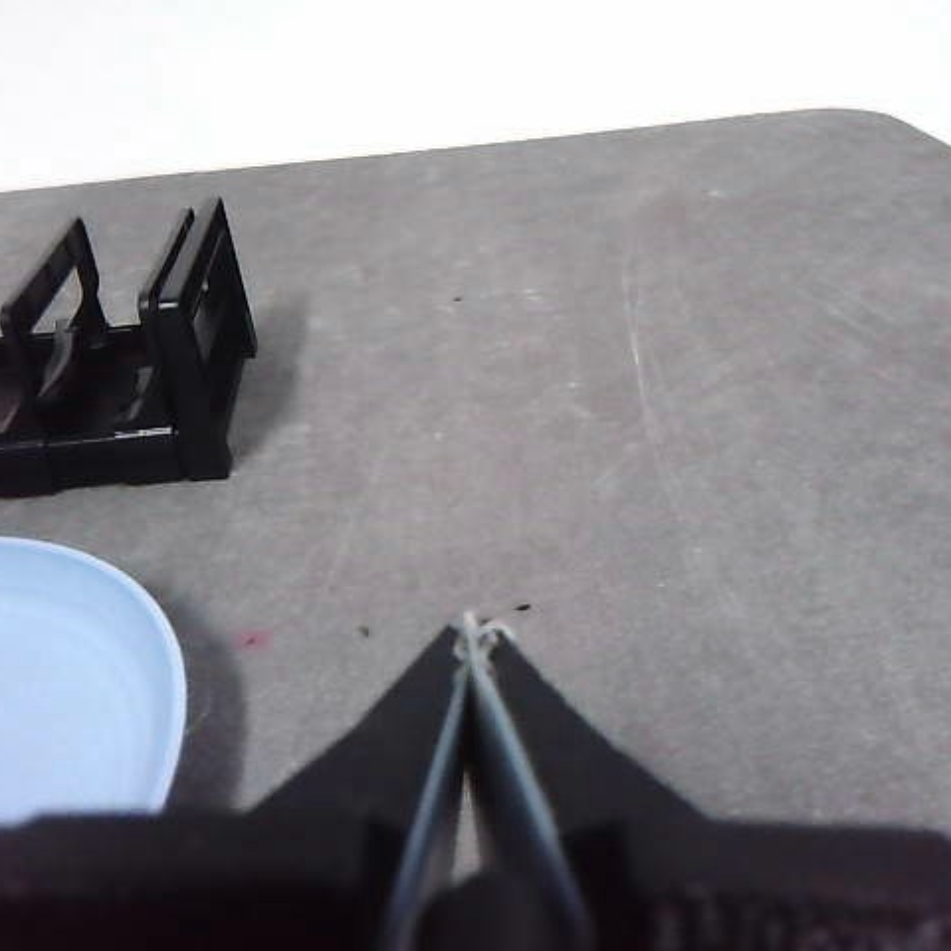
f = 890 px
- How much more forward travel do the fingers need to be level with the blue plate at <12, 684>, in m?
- 0.122 m
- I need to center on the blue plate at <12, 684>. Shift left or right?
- left
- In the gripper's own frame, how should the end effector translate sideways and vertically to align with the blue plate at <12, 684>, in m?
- left by 0.145 m, then down by 0.090 m
